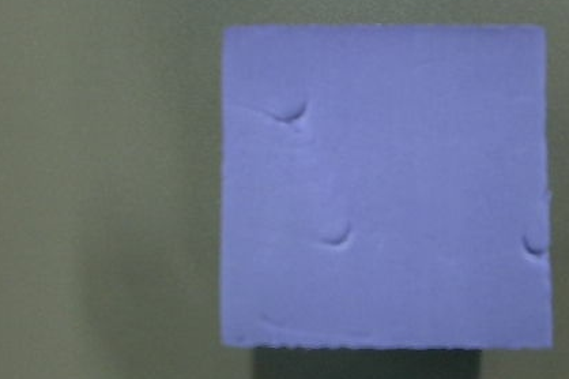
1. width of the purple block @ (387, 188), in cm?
Approximately 6.0 centimeters.
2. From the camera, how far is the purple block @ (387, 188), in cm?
It's roughly 11.7 centimeters from the lens.
